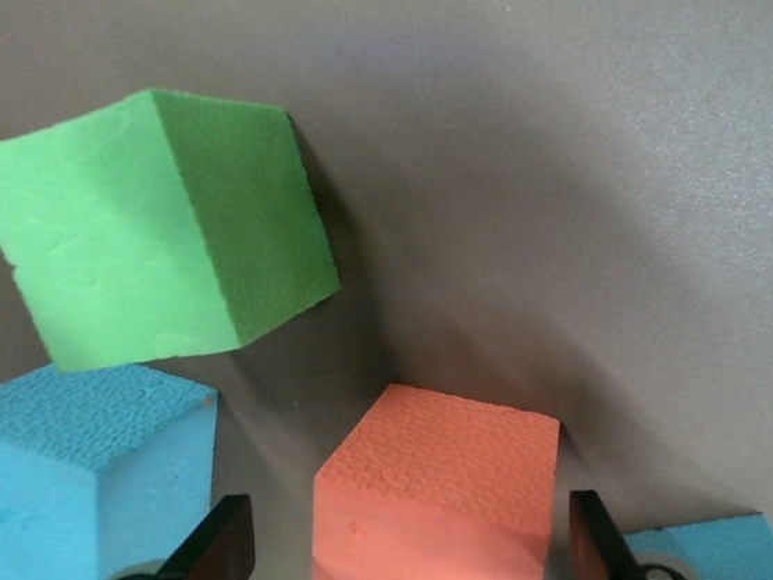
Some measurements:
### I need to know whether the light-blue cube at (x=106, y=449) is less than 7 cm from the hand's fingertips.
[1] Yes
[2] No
[2] No

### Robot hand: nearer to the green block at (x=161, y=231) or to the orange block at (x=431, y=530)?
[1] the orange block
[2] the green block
[1] the orange block

